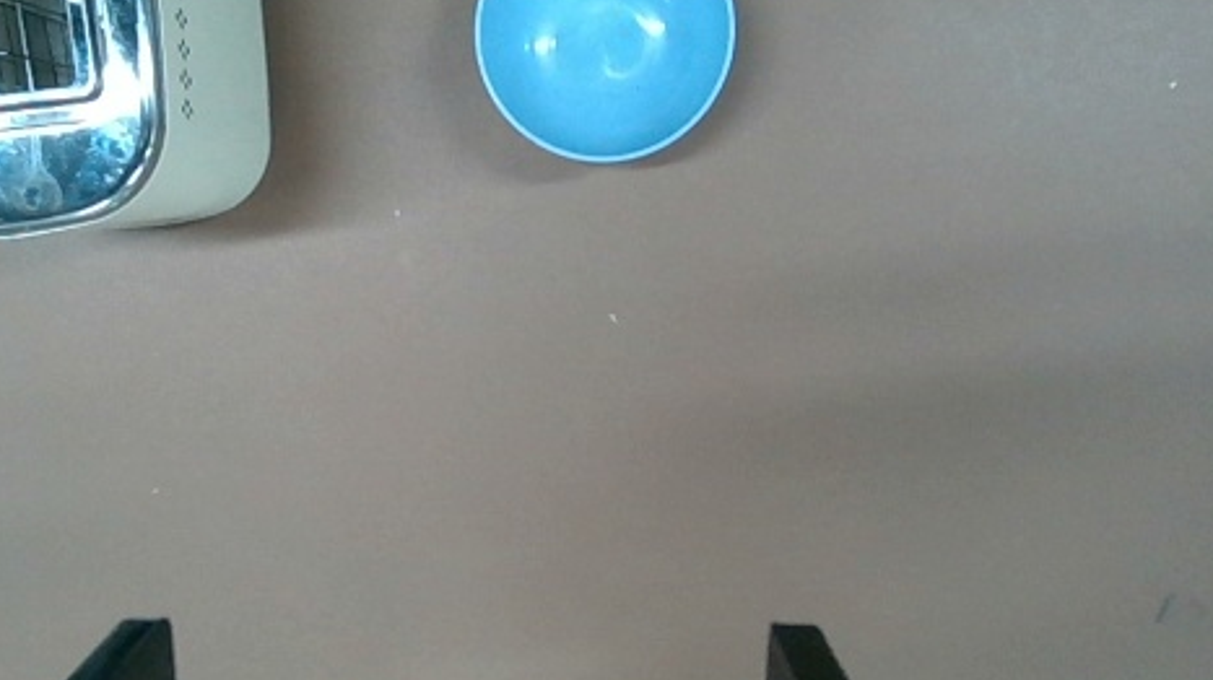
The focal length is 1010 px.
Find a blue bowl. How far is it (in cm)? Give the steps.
Position in the image: (603, 32)
Endpoints: (476, 31), (733, 31)
Size in the image = 733 - 476 = 257 px
Actual size ~ 13.6 cm
Depth = focal length * actual size / size in the image = 1010 * 13.6 / 257 = 53.4 cm
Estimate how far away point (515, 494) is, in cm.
60.3
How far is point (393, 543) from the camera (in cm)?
61.0
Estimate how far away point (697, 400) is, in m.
0.59
